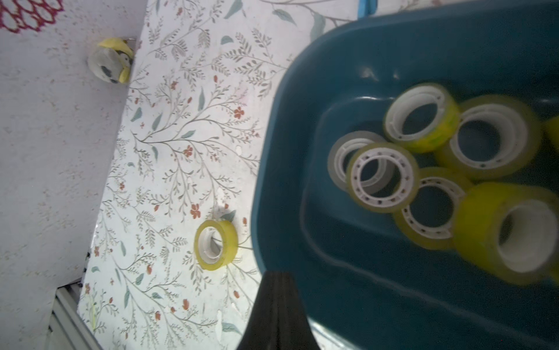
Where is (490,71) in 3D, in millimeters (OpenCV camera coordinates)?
(137, -60, 125)

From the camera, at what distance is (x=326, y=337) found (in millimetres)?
115

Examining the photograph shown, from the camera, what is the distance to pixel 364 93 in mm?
165

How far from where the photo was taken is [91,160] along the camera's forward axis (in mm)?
412

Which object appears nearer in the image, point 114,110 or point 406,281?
point 406,281

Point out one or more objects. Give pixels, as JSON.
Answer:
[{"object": "storage box", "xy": [291, 127]}]

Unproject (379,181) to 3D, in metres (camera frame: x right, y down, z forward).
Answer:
(0.076, 0.007, 0.144)

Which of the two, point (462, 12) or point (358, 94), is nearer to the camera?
point (462, 12)

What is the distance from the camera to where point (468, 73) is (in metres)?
0.131

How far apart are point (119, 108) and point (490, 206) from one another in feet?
1.936

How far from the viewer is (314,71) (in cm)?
14.3

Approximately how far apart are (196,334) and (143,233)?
154mm

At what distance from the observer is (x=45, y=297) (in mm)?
392

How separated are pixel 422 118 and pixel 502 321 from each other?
0.129 meters

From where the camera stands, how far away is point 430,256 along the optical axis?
0.140 meters

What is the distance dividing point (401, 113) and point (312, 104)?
0.213 feet

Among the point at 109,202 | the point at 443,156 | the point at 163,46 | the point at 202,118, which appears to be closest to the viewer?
the point at 443,156

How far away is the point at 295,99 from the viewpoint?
0.471 ft
